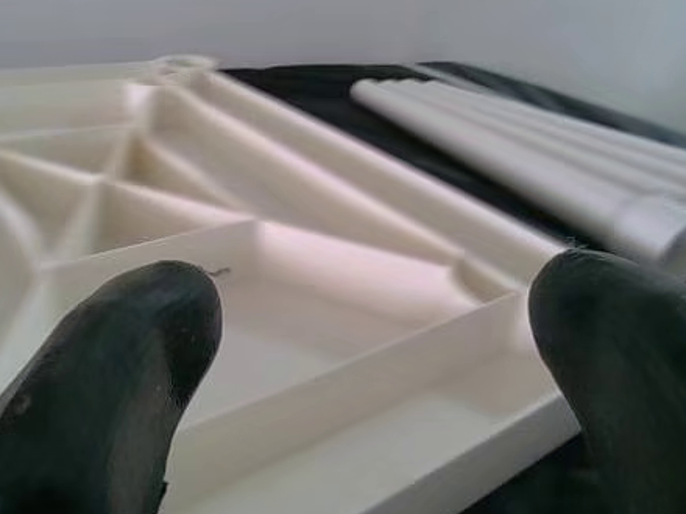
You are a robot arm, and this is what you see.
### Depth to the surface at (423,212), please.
Roughly 12.9 inches from the viewpoint.

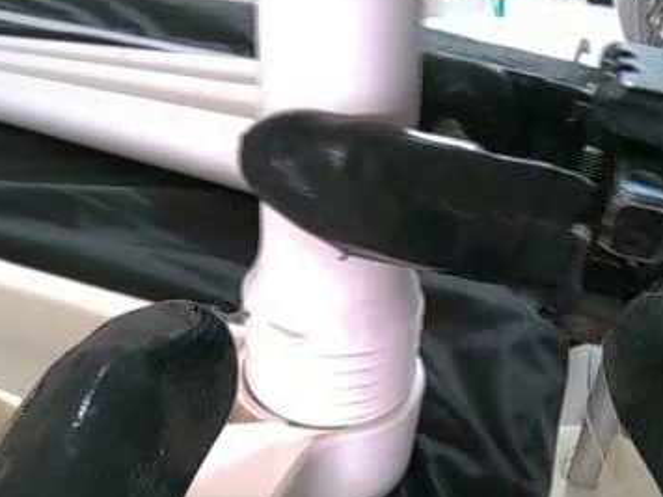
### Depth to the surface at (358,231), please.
Roughly 5.6 inches from the viewpoint.

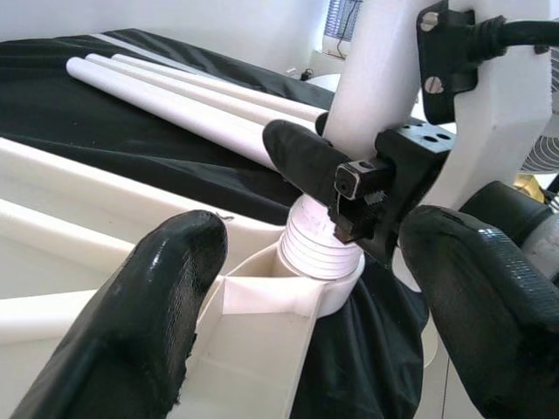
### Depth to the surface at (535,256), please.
Roughly 4.7 inches from the viewpoint.

